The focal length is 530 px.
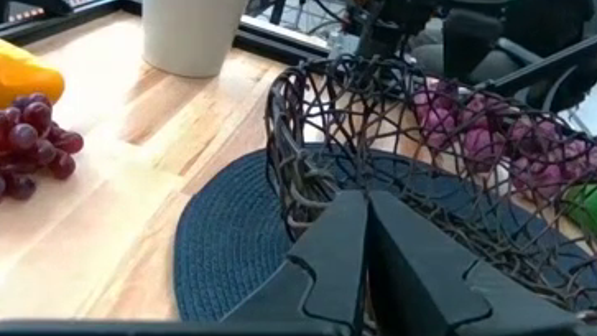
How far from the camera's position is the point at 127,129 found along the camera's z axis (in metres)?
0.487

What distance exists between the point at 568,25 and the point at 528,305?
0.649 m

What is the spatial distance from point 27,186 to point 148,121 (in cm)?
15.9

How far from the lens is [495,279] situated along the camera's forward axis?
0.068 meters

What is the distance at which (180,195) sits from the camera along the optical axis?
42.3cm

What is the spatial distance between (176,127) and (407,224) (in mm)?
453

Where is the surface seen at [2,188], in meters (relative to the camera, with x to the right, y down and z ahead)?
(-0.192, 0.013, 0.355)

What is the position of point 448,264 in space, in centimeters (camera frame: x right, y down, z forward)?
(2.0, 1.3, 7.2)

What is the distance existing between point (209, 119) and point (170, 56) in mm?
113

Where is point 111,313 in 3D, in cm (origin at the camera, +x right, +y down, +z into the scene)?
(-10.4, 8.0, 30.8)

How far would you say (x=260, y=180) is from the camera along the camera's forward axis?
0.465 meters

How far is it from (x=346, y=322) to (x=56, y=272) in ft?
1.002

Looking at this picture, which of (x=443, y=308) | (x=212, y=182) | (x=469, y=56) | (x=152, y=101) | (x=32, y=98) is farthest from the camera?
(x=469, y=56)

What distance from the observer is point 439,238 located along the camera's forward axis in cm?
8.1

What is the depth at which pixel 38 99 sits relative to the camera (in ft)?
1.281

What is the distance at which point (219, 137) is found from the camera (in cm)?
52.2

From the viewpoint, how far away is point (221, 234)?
15.23 inches

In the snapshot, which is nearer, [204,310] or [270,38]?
[204,310]

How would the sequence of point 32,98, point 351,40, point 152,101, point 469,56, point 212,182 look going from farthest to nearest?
point 351,40 → point 469,56 → point 152,101 → point 212,182 → point 32,98

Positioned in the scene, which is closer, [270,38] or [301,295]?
[301,295]

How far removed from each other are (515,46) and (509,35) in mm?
24

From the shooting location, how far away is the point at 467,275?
0.069 meters

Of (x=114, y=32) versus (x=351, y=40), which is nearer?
(x=114, y=32)
